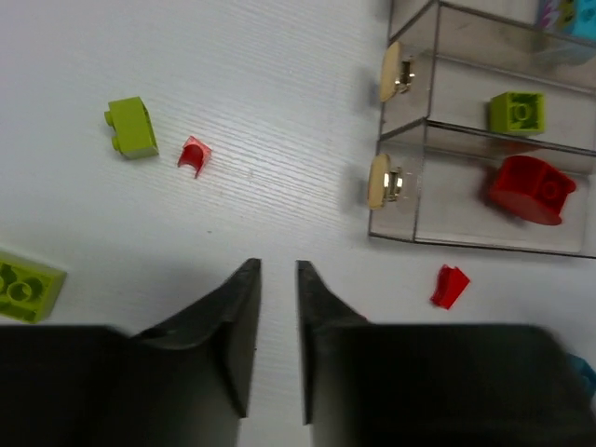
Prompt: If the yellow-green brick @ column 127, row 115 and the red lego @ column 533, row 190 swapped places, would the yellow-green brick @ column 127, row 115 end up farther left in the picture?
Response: no

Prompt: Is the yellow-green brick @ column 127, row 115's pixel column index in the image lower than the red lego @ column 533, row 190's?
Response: yes

